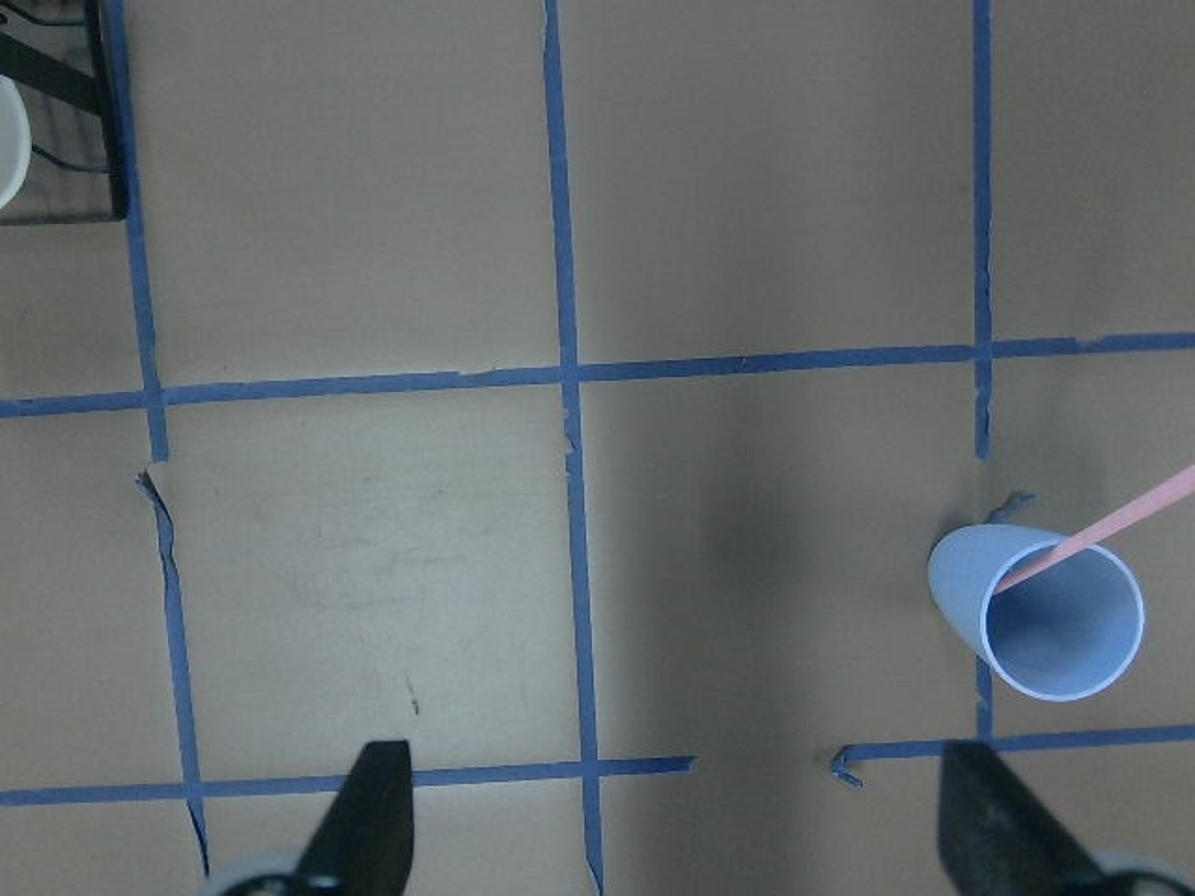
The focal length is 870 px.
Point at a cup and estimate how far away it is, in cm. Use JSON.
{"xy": [1046, 616], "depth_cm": 47.9}
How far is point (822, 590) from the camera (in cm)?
51.9
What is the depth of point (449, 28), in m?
0.483
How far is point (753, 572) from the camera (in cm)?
51.7
